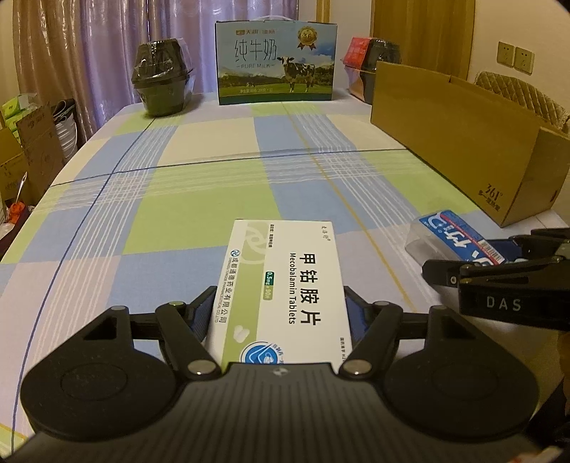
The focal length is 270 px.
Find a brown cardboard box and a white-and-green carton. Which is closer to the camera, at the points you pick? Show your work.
Brown cardboard box: at (491, 147), depth: about 22.5 cm
White-and-green carton: at (280, 307), depth: about 13.0 cm
Compare the depths: 13.0 < 22.5
Closer: white-and-green carton
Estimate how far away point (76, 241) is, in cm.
21.4
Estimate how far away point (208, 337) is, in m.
0.115
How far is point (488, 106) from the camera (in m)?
0.211
